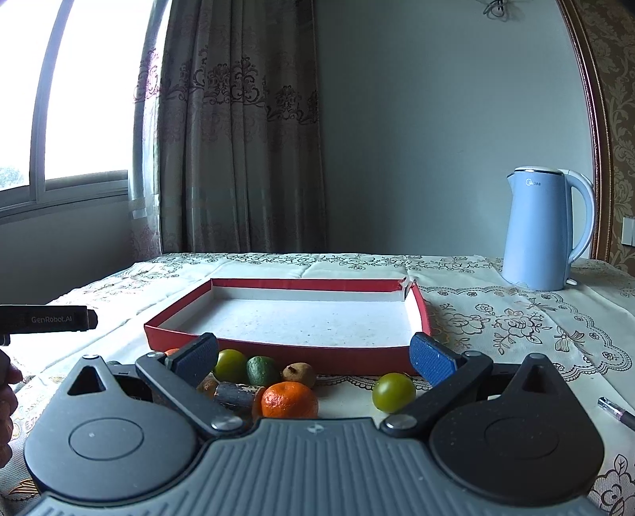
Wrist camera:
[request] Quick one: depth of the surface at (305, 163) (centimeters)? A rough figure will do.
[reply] 137cm
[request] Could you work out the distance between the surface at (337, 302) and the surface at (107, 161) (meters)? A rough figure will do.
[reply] 0.97m
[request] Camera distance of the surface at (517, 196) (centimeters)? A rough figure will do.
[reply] 47cm
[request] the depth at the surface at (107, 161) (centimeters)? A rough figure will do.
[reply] 83cm
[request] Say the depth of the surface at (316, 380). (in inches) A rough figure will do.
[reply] 10in
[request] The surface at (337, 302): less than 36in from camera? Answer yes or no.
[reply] Yes
